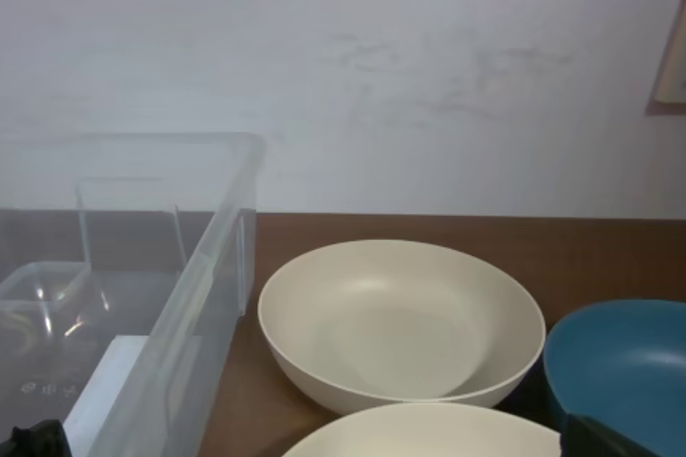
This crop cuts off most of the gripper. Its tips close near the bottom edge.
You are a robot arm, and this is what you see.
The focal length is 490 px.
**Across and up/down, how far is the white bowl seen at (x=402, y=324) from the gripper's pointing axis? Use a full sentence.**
The alignment correction needed for the white bowl seen at (x=402, y=324) in the tool frame is 8.2 cm to the right and 14.2 cm down.

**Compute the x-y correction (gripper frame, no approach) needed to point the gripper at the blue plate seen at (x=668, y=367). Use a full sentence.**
To center the blue plate seen at (x=668, y=367) on the tool axis, the gripper moves 25.9 cm to the right and 13.5 cm down.

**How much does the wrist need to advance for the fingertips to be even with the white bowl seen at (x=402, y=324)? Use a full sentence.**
Moving straight along its axis, the tool tip reaches the level of the white bowl seen at (x=402, y=324) after 28.2 cm.

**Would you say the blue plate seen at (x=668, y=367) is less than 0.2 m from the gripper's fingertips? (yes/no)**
No

